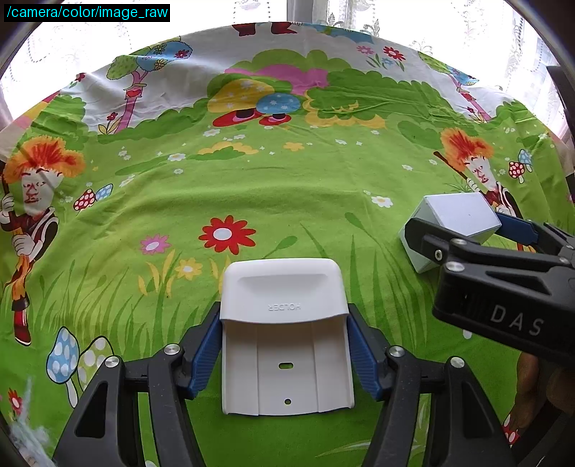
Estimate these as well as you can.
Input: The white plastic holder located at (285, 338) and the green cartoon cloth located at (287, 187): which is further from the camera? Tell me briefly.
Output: I think the green cartoon cloth.
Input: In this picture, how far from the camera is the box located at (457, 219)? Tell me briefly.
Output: 4.2 in.
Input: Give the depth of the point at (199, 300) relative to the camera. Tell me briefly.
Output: About 5.0 in.
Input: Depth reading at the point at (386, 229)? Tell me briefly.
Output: Somewhere near 6.1 in.
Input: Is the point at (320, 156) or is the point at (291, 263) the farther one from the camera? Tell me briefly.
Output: The point at (320, 156) is further away.
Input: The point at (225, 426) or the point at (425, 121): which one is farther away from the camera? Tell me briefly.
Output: The point at (425, 121) is more distant.
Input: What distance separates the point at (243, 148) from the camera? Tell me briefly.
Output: That's 8.3 in.
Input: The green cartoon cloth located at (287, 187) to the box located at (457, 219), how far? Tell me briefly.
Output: 5.1 in or so.
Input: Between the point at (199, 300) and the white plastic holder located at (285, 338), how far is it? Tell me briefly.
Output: Approximately 2.3 in.
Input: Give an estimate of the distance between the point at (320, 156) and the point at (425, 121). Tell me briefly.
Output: It's about 7.8 in.
